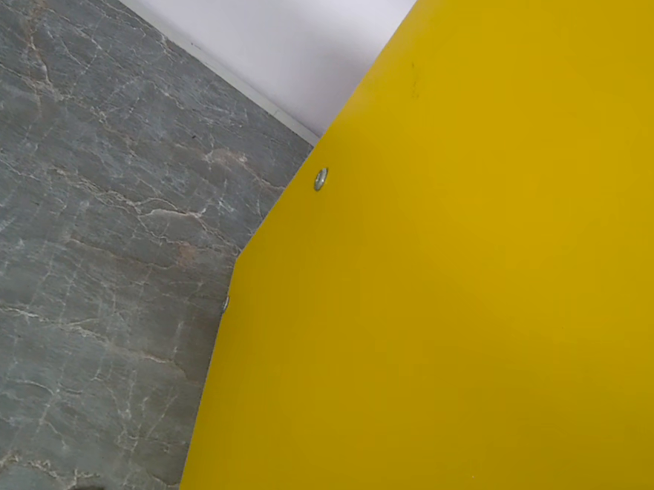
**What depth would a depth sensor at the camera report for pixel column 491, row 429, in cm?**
9 cm

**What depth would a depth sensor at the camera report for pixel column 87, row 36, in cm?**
38 cm

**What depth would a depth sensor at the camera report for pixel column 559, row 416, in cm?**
7 cm

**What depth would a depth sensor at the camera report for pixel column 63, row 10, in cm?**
38 cm

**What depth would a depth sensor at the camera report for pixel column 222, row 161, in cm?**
39 cm

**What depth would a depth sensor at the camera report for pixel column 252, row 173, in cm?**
39 cm

